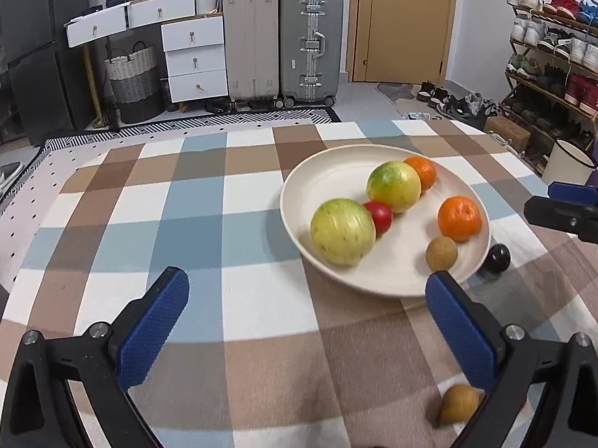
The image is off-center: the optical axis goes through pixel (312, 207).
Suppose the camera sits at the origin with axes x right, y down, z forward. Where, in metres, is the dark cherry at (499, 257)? (0.168, 0.060, 0.200)
